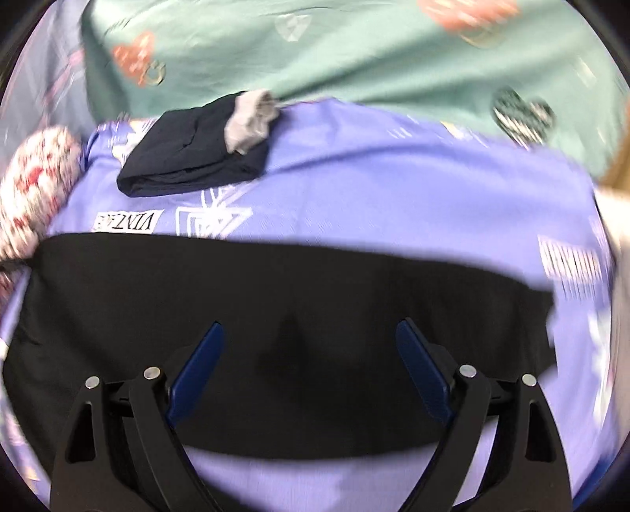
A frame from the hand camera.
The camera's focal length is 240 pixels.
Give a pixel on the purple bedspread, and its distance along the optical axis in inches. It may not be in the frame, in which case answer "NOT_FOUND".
x=394, y=189, 8.9 inches

